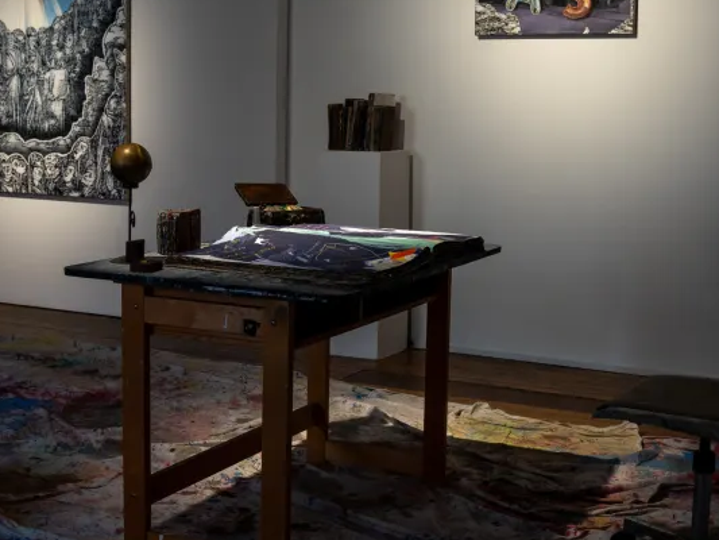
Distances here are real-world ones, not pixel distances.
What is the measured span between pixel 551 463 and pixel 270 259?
56.5 inches

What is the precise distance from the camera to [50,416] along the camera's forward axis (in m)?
4.34

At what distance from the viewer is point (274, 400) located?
9.26 ft

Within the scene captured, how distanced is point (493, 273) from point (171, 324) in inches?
116

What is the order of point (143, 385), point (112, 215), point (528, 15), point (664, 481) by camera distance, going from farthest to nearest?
1. point (112, 215)
2. point (528, 15)
3. point (664, 481)
4. point (143, 385)

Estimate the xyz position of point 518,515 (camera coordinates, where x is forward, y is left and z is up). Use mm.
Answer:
(3430, -477, -732)

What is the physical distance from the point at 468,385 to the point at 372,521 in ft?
5.95

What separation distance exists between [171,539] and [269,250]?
0.80 meters

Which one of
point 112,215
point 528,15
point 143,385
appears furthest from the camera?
point 112,215

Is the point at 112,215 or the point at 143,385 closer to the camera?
the point at 143,385

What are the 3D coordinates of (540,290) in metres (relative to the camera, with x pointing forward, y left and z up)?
(5.50, -0.88, -0.10)

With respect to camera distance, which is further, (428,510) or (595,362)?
(595,362)

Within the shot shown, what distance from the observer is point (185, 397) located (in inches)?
187

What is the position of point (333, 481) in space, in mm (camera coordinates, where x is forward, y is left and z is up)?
(3706, 83, -681)

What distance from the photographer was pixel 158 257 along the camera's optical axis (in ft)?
10.1

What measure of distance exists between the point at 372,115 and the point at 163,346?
5.19ft

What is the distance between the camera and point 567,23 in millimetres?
5216

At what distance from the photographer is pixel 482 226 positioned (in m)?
5.58

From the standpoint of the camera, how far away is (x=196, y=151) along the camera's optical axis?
6.23 meters

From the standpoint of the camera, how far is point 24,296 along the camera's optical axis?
273 inches

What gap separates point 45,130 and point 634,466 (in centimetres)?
421

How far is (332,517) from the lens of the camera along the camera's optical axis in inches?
133

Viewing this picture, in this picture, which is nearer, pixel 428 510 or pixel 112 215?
pixel 428 510
